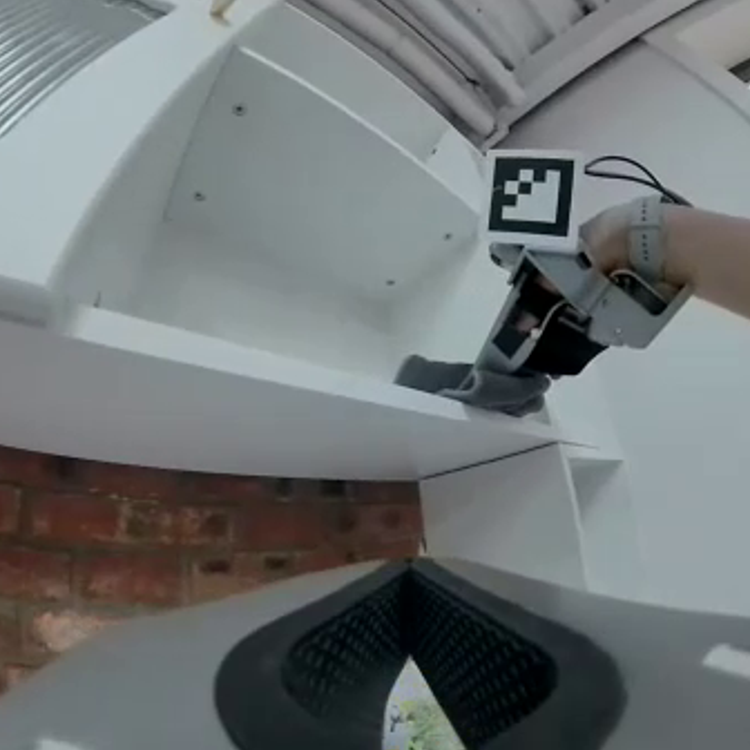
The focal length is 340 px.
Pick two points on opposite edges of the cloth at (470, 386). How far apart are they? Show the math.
Physical span ≈ 12.5 cm
Edge pixels: (399, 376), (542, 398)
Span in pixels = √((542 − 399)² + (398 − 376)²) = 145 px
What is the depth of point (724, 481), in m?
0.665
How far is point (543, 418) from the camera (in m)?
0.358
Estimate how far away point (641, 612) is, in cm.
6.3
